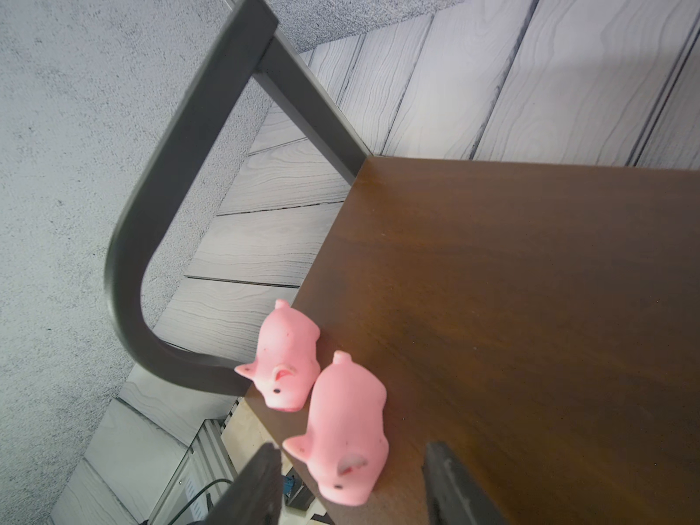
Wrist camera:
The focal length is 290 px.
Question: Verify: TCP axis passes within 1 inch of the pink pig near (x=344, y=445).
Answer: Yes

